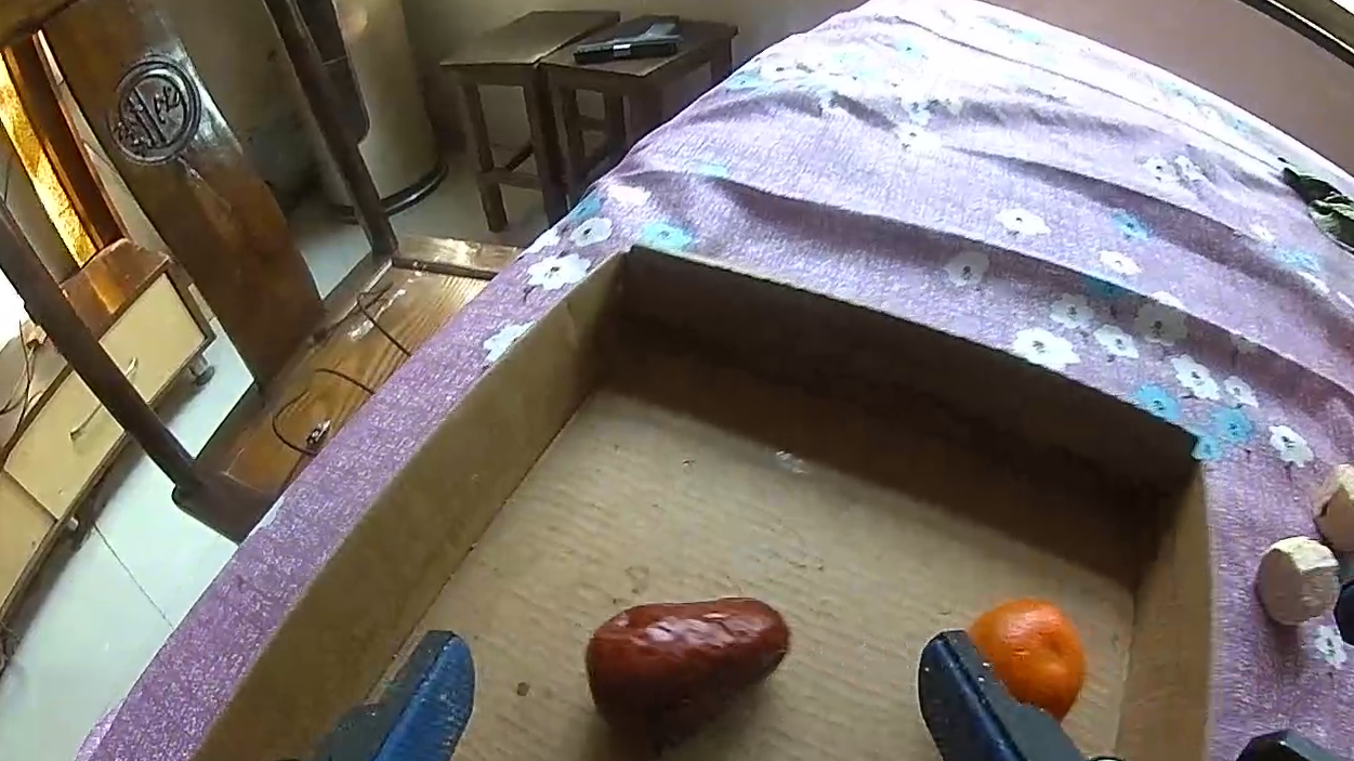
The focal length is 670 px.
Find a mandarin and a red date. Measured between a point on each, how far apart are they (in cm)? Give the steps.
Mandarin: pixel (1029, 670), depth ~ 13.5 cm
Red date: pixel (686, 668), depth ~ 13.8 cm
Offset across the image ~ 7.9 cm
Depth offset = 13.8 - 13.5 = 0.3 cm
Total distance = sqrt(offset across the image**2 + depth offset**2) = sqrt(7.9**2 + 0.3**2) = 7.9 cm
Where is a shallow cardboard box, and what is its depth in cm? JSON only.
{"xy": [526, 421], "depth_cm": 19.8}
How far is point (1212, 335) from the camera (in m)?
0.23
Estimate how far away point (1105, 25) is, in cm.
85.9
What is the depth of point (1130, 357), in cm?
23.8
